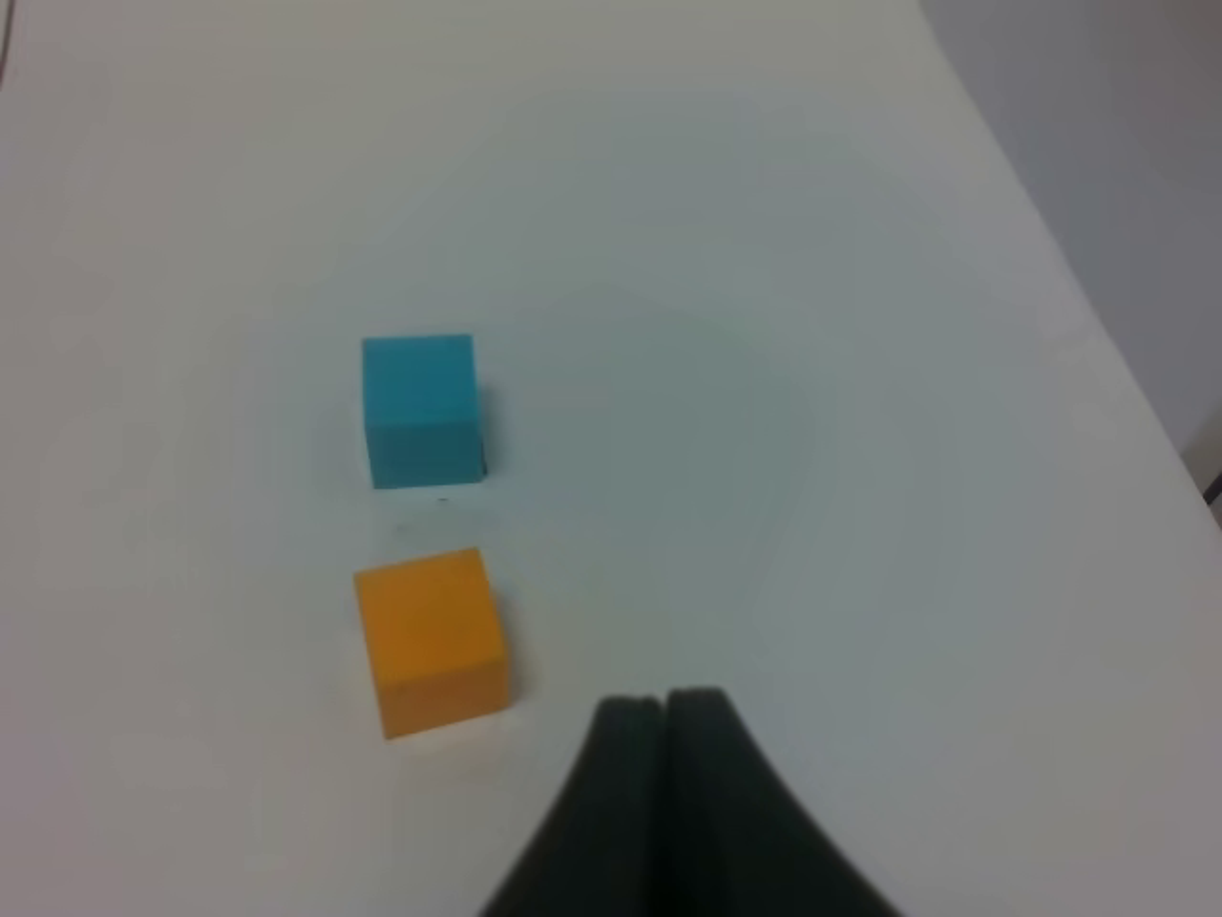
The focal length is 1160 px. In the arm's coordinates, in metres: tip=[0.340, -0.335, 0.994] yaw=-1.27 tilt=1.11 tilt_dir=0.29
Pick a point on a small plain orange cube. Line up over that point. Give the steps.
Small plain orange cube: pixel (440, 660)
Spot straight below the gripper: below the image
Offset right in the image ≈ -0.041 m
Offset up in the image ≈ 0.130 m
Image right, in the arm's axes = (cos(yaw), sin(yaw)) = (cos(-1.27), sin(-1.27)) = (0.296, -0.955)
Image up, in the arm's axes = (-sin(yaw), cos(yaw)) = (0.955, 0.296)
Move = offset right × image right + offset up × image up = -0.041 × (0.296, -0.955) + 0.130 × (0.955, 0.296) = (0.112, 0.078) m
Target = tip + move = (0.340, -0.335) + (0.112, 0.078) = (0.452, -0.257) m
Distance to move = √(0.112² + 0.078²) = 0.136 m
Lined up to begin with (within 0.02 m)? 0.136 ≥ 0.02, so no
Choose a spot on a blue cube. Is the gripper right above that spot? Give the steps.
Blue cube: pixel (422, 400)
Spot straight below the gripper: below the image
Offset right in the image ≈ -0.055 m
Offset up in the image ≈ 0.233 m
Image right, in the arm's axes = (cos(yaw), sin(yaw)) = (cos(-1.27), sin(-1.27)) = (0.296, -0.955)
Image up, in the arm's axes = (-sin(yaw), cos(yaw)) = (0.955, 0.296)
Move = offset right × image right + offset up × image up = -0.055 × (0.296, -0.955) + 0.233 × (0.955, 0.296) = (0.206, 0.121) m
Target = tip + move = (0.340, -0.335) + (0.206, 0.121) = (0.546, -0.214) m
Distance to move = √(0.206² + 0.121²) = 0.239 m
Lined up (within 0.02 m)? 0.239 ≥ 0.02, so no
